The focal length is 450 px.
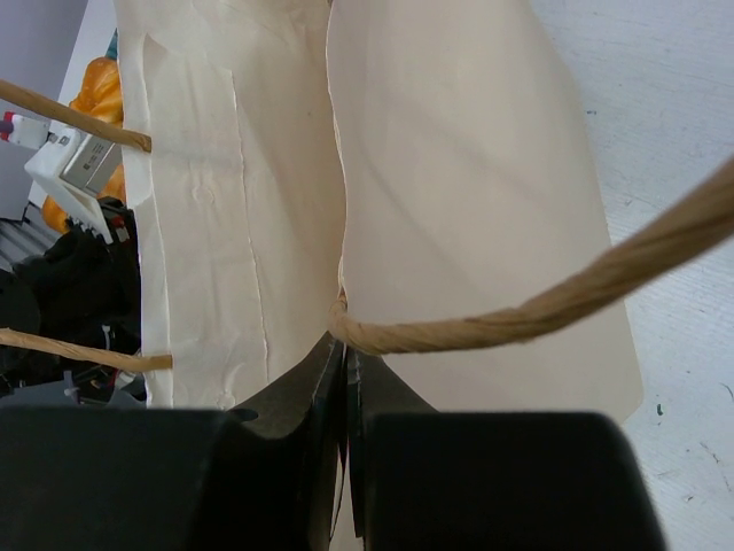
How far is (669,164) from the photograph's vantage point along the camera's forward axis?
1.098 ft

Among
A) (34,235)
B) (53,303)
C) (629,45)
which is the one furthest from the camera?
(34,235)

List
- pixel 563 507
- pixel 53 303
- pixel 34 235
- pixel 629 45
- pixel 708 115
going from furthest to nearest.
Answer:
pixel 34 235 → pixel 629 45 → pixel 708 115 → pixel 53 303 → pixel 563 507

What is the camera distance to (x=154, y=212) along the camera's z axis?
0.20 m

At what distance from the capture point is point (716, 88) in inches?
12.76

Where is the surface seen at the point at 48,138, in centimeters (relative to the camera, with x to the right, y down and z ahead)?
(-20.4, -9.2, 28.4)

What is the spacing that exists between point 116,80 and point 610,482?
2.159ft

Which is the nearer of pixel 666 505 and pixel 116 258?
pixel 116 258

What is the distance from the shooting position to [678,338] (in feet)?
1.08

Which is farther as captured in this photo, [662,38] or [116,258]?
[662,38]

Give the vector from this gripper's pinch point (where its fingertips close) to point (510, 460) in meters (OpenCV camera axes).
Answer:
(0.016, -0.004, -0.118)

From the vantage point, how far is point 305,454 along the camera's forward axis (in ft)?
0.17

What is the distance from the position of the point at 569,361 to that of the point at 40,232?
0.76 m

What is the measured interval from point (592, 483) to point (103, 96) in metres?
0.66

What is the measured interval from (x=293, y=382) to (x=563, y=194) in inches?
12.24

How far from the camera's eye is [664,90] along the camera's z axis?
1.106 ft

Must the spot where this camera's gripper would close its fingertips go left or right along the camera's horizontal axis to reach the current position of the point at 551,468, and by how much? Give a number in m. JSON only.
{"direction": "right", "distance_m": 0.019}

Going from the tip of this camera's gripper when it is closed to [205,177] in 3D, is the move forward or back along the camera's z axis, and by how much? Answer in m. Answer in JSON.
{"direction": "forward", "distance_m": 0.065}

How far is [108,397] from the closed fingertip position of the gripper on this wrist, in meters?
0.57

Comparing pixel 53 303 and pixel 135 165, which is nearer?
pixel 135 165

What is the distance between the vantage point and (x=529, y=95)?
1.131 feet

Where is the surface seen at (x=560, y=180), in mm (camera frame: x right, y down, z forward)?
(148, -78, 343)

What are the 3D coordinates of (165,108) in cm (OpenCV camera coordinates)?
(-9.0, -7.8, 20.0)

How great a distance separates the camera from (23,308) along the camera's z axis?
0.24 m

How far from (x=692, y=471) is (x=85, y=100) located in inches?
28.81

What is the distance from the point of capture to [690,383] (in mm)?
325

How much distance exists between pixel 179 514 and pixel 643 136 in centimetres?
40.6
